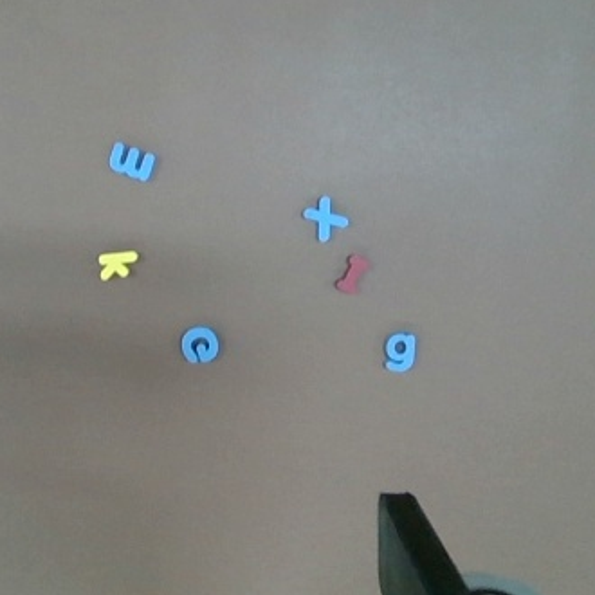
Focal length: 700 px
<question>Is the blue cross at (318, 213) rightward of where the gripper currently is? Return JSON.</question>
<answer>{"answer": true}</answer>
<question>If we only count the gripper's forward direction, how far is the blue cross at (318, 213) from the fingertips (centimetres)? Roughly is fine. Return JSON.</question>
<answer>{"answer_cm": 43}</answer>
